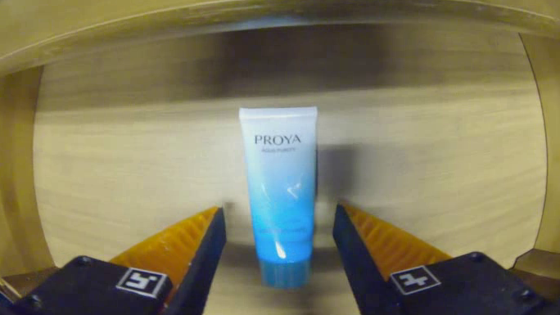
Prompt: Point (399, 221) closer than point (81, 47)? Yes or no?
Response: no

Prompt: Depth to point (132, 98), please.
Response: 16.3 cm

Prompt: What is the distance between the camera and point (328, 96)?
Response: 15.6 cm

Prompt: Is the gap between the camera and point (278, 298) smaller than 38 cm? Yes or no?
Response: yes

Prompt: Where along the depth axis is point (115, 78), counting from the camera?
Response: 16.3 cm

